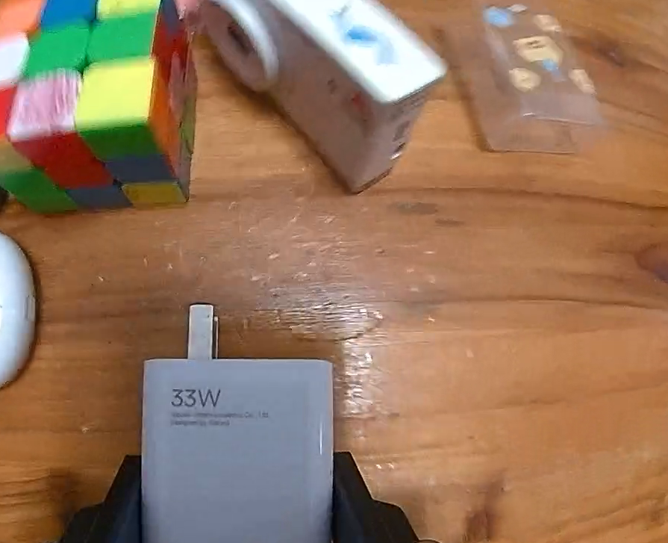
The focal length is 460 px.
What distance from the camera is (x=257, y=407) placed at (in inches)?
3.76

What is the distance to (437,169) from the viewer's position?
148 millimetres

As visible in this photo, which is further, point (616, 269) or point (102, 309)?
point (616, 269)

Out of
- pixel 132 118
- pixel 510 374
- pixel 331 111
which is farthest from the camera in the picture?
pixel 510 374

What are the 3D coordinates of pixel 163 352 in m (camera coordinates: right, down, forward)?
(-0.049, 0.023, 0.124)

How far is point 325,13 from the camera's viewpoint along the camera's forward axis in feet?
0.308

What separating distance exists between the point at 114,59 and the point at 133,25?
0.036ft

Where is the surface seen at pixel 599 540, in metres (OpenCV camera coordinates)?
(0.105, 0.091, 0.129)

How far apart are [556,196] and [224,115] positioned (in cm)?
11.8

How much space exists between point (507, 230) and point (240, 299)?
90 mm

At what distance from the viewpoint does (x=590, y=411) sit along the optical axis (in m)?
0.138

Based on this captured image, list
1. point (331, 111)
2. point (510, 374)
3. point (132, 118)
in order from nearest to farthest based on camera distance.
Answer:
point (132, 118)
point (331, 111)
point (510, 374)

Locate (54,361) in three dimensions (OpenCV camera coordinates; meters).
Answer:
(-0.084, 0.026, 0.119)

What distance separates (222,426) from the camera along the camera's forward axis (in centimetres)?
9.3

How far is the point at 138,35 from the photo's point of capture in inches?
3.45

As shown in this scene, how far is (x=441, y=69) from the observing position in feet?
0.303

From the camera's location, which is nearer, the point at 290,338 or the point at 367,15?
the point at 367,15

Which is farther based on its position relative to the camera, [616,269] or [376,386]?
[616,269]

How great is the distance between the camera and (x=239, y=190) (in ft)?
0.451

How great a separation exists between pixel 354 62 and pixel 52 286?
0.108 meters

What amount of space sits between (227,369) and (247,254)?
4.5 cm

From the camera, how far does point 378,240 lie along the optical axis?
0.140m

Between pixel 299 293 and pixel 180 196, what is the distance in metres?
0.045
